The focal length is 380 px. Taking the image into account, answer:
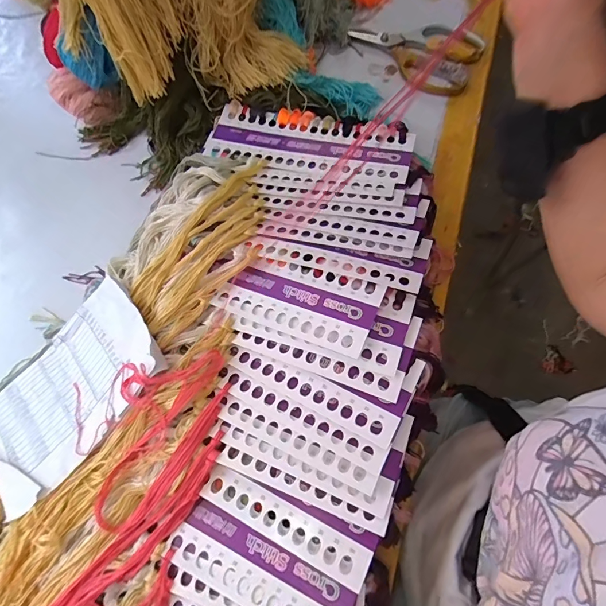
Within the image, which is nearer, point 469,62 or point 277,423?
point 277,423

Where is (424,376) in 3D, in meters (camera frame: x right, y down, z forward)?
(0.116, 0.070, 0.367)

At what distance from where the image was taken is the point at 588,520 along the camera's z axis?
184 mm

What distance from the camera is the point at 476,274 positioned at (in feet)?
3.843

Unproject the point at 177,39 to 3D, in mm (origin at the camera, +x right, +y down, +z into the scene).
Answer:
(-140, -292, 425)

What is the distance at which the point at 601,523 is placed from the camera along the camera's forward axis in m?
0.178

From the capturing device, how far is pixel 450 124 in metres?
0.504

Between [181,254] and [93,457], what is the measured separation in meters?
0.211

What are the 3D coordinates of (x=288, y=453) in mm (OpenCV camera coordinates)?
(-12, 125, 318)

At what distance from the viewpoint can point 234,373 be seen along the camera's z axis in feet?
1.173

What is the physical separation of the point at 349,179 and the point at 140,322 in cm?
27.0

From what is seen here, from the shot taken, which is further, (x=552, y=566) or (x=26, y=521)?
(x=26, y=521)

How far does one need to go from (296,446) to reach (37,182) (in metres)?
0.482

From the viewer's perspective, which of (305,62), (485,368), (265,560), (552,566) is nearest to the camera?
(552,566)

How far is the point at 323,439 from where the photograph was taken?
319 mm

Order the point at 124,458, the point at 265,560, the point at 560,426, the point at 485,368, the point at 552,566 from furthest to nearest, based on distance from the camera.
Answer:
the point at 485,368 > the point at 124,458 > the point at 265,560 > the point at 560,426 > the point at 552,566

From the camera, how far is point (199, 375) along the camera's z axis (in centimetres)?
34.9

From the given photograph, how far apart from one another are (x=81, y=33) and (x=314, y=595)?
2.005 feet

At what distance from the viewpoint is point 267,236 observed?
0.401 metres

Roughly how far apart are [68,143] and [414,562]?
66.2 cm

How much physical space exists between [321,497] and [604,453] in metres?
0.194

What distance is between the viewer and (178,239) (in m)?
0.403
